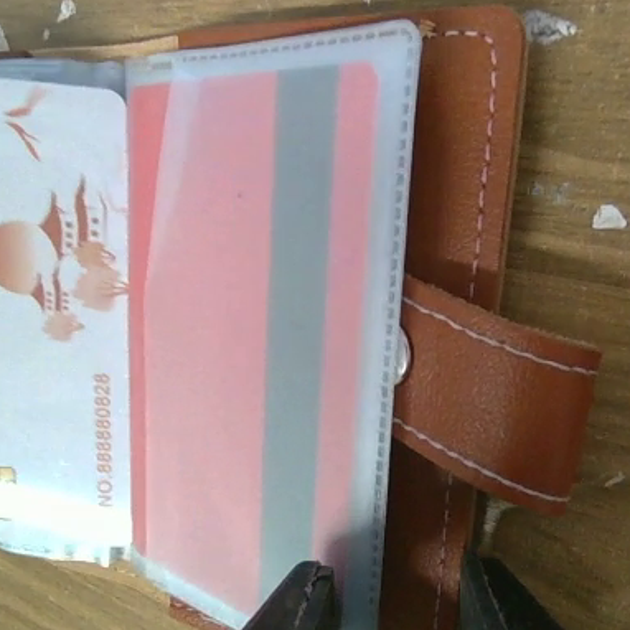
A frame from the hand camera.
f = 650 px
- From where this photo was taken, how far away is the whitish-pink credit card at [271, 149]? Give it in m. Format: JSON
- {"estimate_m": 0.088}
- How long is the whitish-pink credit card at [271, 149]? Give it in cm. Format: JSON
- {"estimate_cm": 9.0}
